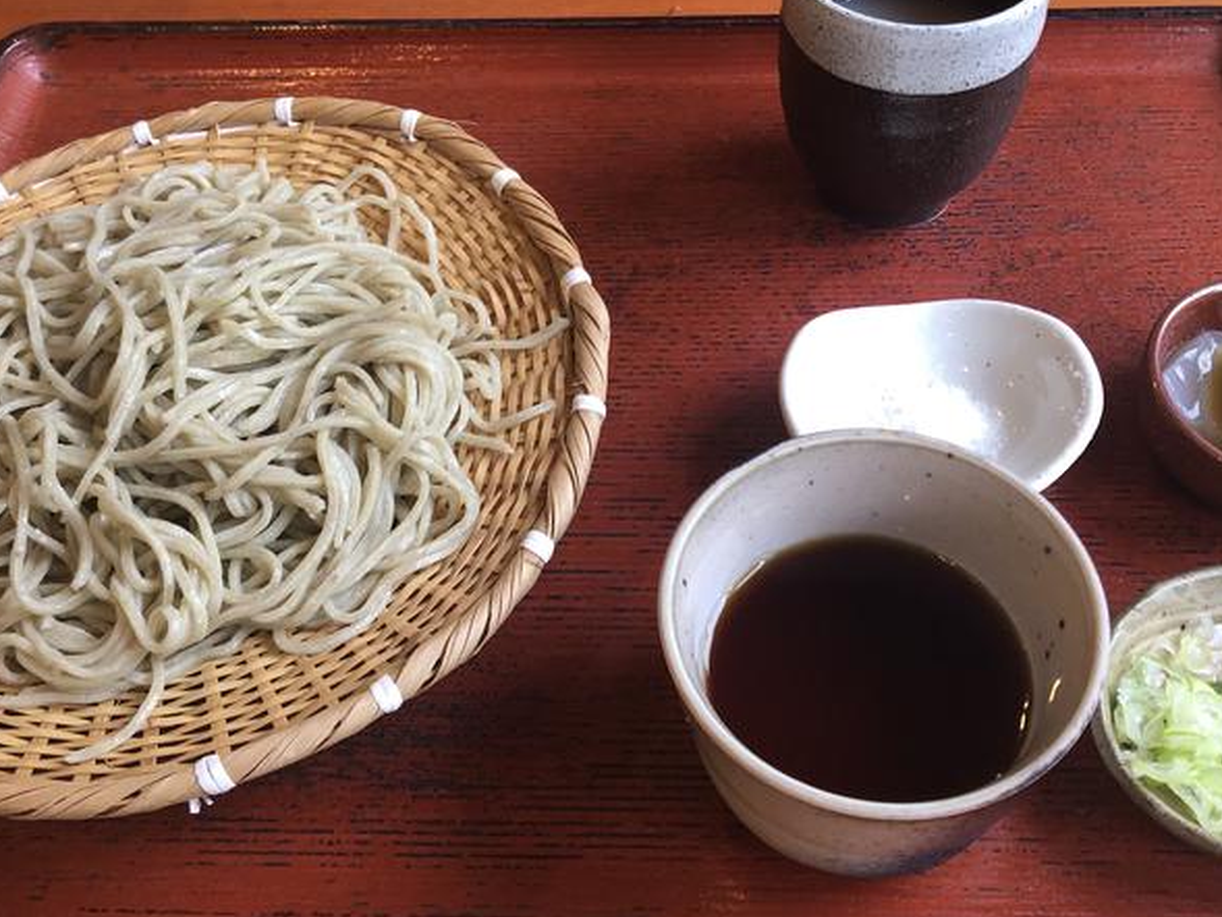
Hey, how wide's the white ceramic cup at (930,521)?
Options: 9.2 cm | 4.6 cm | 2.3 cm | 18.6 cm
9.2 cm
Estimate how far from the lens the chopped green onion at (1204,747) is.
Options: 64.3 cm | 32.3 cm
32.3 cm
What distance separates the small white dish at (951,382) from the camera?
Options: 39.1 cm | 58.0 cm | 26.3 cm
39.1 cm
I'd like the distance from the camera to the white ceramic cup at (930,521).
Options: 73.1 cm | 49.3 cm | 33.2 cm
33.2 cm
